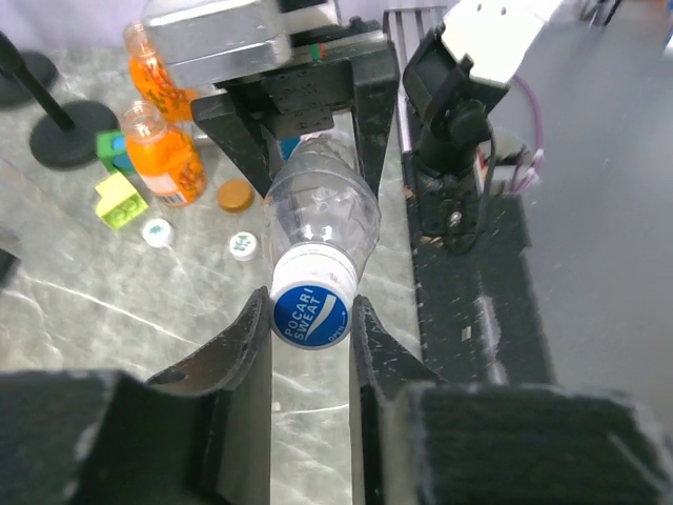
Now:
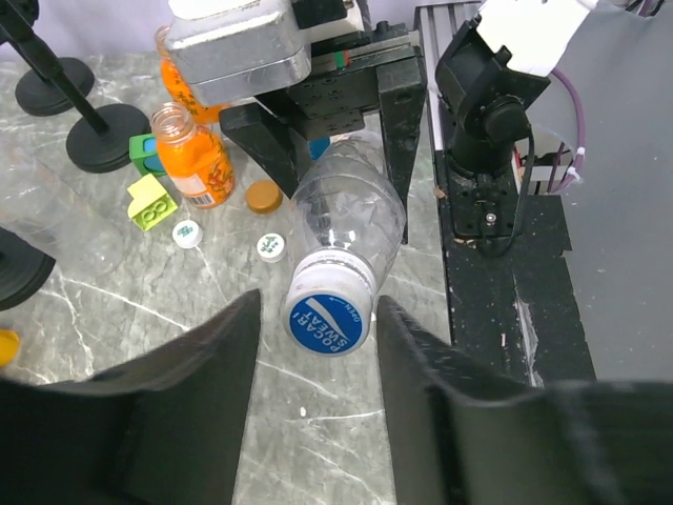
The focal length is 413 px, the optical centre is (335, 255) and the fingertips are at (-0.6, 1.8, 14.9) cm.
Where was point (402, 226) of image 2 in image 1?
[377, 222]
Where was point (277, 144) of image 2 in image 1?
[249, 137]
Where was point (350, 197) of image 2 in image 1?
[329, 192]
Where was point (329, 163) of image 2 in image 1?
[304, 160]
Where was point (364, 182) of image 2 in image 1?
[340, 178]
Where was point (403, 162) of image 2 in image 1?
[375, 158]
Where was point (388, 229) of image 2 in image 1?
[365, 224]
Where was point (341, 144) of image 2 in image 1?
[313, 142]
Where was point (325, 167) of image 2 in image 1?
[300, 164]
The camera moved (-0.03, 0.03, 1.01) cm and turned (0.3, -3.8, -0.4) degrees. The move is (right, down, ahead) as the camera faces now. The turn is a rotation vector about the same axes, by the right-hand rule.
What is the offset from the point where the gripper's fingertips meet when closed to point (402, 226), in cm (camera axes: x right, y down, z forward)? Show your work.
Same point in image 1: (377, 222)
Lens distortion: small
With the camera's turn undone = (377, 222) rotated by (-0.3, 3.8, 0.4) degrees = (405, 224)
Disparity in x = 405 - 402 = 3 px, too small to triangulate
Depth ≈ 19.1 cm
Right of the camera = (x - centre x) × depth / focal length = (402 - 335) × 19.1 / 413 = 3.1 cm
Down from the camera = (y - centre y) × depth / focal length = (226 - 255) × 19.1 / 413 = -1.3 cm
From the fingertips = (right, down, depth) - fingertips = (3.1, -1.3, 19.1) - (-0.6, 1.8, 14.9) = (3.7, -3.1, 4.2) cm
Between the fingers? no
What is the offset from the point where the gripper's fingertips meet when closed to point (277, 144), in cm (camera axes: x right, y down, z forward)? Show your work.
Same point in image 1: (249, 137)
Lens distortion: small
With the camera's turn undone = (249, 137) rotated by (-0.3, 3.8, 0.4) degrees = (278, 140)
Disparity in y = 140 - 144 = -4 px, too small to triangulate
Depth ≈ 20.2 cm
Right of the camera = (x - centre x) × depth / focal length = (277 - 335) × 20.2 / 413 = -2.8 cm
Down from the camera = (y - centre y) × depth / focal length = (144 - 255) × 20.2 / 413 = -5.4 cm
From the fingertips = (right, down, depth) - fingertips = (-2.8, -5.4, 20.2) - (-0.6, 1.8, 14.9) = (-2.2, -7.2, 5.3) cm
Between the fingers? no
